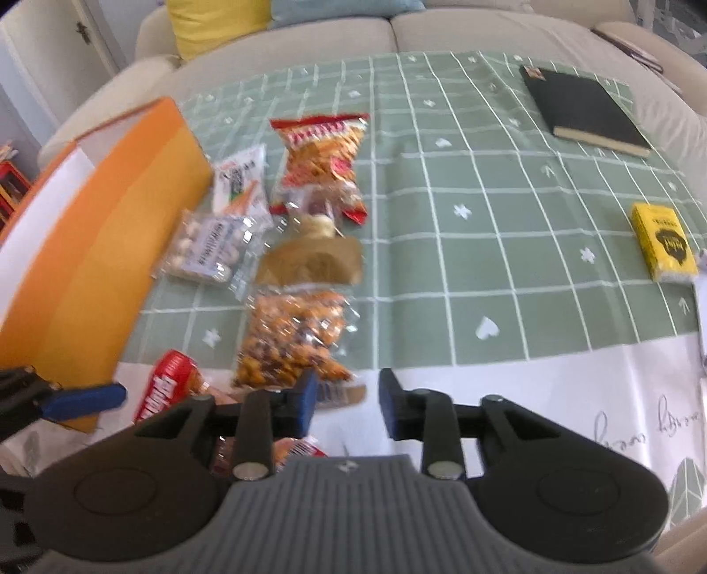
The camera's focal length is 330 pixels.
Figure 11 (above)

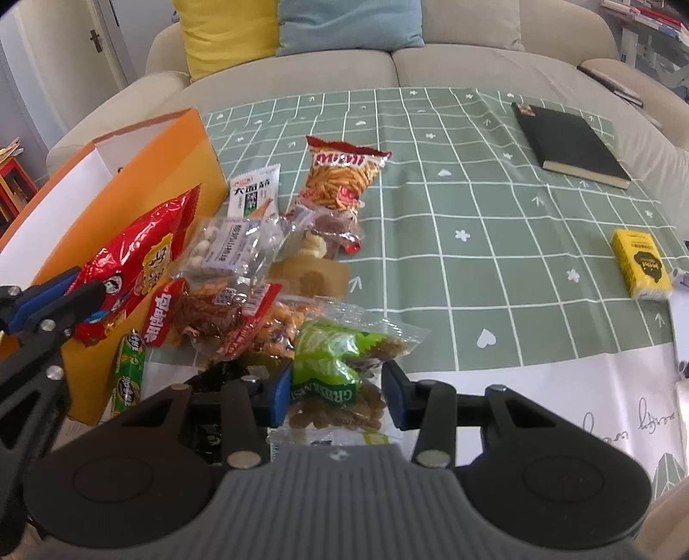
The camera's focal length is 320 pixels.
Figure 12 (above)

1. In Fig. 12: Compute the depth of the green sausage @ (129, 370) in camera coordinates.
About 20.3 centimeters
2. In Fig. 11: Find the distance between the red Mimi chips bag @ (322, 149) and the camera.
About 22.9 centimeters
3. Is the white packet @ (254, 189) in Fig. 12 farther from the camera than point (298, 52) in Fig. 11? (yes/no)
No
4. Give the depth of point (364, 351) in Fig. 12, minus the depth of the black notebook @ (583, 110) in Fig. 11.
-15.6 centimeters
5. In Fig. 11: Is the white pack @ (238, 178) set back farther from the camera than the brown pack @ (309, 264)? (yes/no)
Yes
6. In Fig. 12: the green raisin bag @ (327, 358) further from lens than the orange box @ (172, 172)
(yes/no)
No
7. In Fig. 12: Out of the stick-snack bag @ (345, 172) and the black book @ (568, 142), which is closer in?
The stick-snack bag
